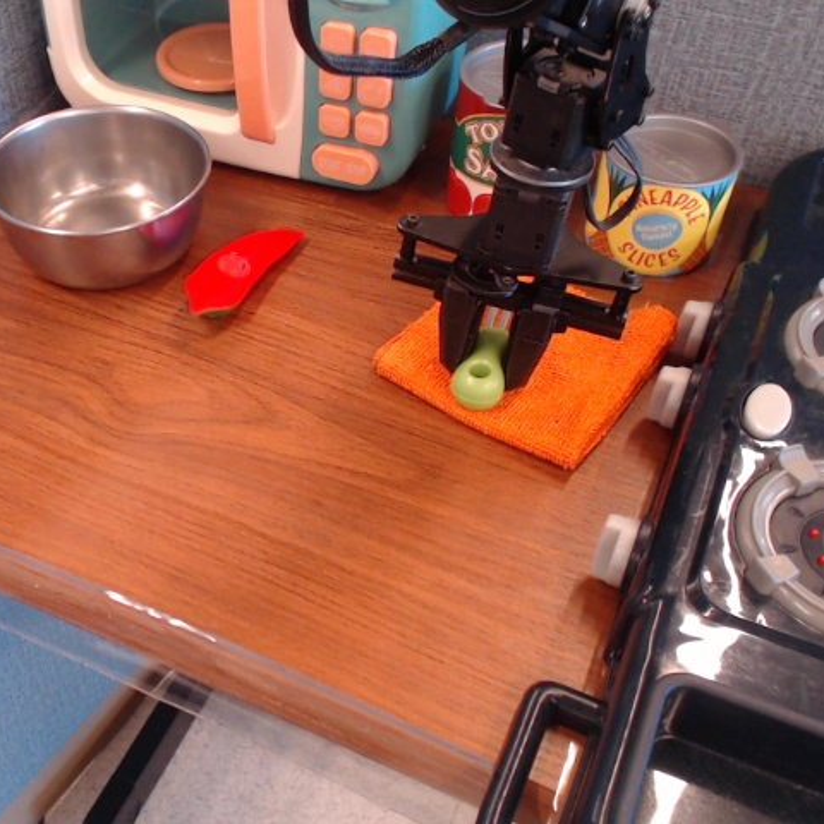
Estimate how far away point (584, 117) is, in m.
0.38
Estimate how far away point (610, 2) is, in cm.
34.3
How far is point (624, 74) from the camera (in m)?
0.38
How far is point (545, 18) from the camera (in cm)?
33.3
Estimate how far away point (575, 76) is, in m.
0.38
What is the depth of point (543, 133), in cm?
38.9
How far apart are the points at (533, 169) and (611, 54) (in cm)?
5.4
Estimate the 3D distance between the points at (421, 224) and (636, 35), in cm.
11.9
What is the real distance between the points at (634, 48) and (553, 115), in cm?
3.5
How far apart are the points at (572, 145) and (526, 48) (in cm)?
4.3
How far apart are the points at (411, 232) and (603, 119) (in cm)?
9.7
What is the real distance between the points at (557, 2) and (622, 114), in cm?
7.3
